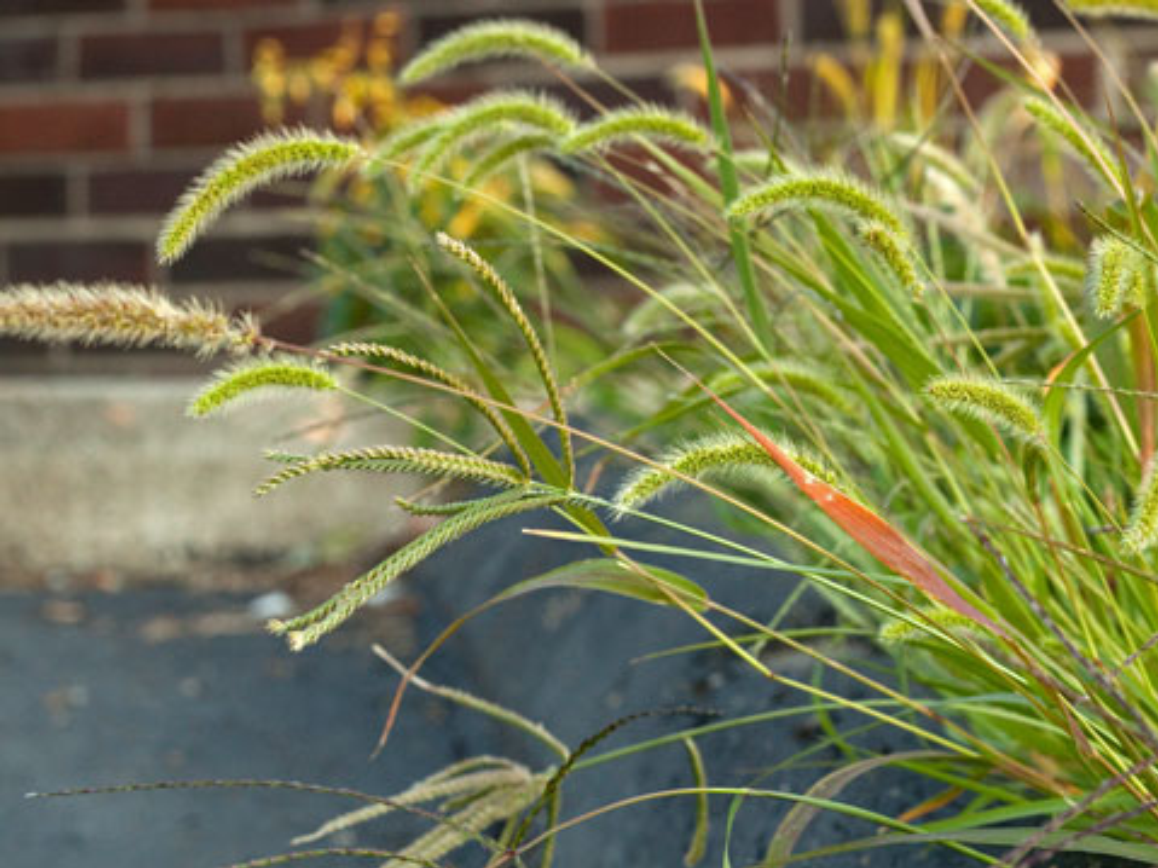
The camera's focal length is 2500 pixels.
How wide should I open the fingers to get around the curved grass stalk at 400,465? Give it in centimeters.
~0.7 cm
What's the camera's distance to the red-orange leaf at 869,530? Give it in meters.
~0.692 m
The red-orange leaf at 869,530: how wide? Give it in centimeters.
~0.9 cm
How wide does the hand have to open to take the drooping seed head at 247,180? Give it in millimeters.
~13 mm
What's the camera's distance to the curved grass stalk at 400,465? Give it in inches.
~26.1 in
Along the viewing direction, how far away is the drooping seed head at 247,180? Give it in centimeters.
~70.6 cm
